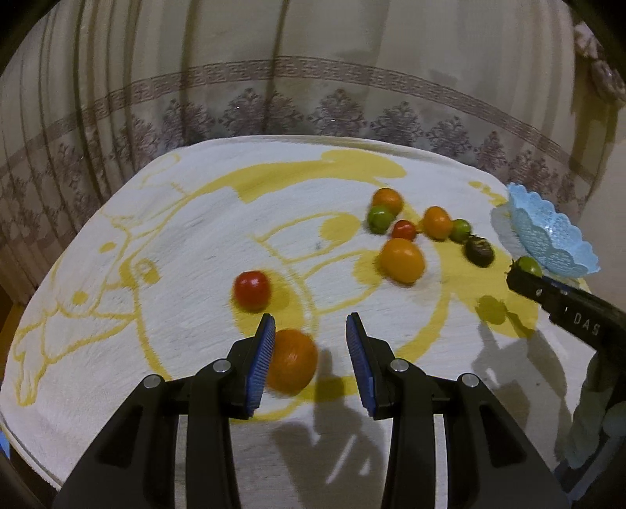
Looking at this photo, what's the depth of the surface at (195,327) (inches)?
6.2 inches, roughly.
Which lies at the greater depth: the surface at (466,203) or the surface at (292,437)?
the surface at (466,203)
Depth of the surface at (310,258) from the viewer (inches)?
That's 8.6 inches.
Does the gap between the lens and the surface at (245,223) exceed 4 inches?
Yes.
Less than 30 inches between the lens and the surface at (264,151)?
Yes.
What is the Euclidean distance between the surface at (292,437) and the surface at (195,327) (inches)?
Roughly 4.0 inches.
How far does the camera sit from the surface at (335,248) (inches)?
I'd estimate 9.1 inches.
